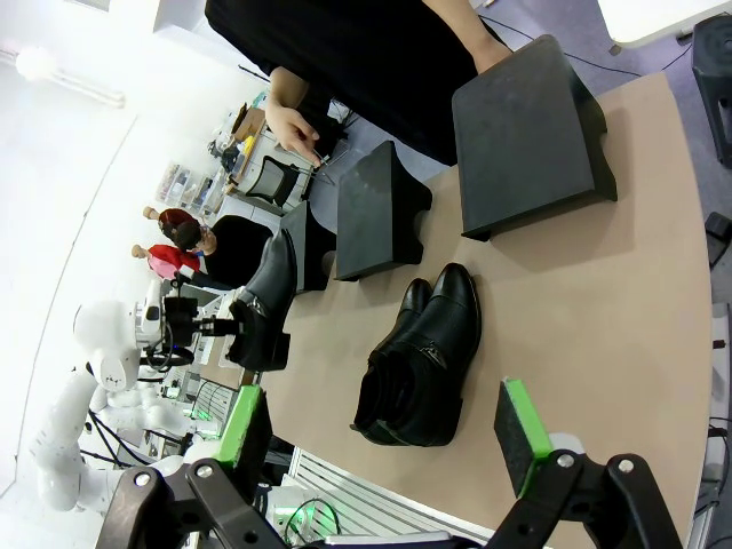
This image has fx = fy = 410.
the surface at (432, 323) z-depth	0.562 m
the surface at (544, 128) z-depth	0.459 m
the surface at (325, 475) z-depth	1.019 m
the surface at (39, 119) z-depth	4.236 m
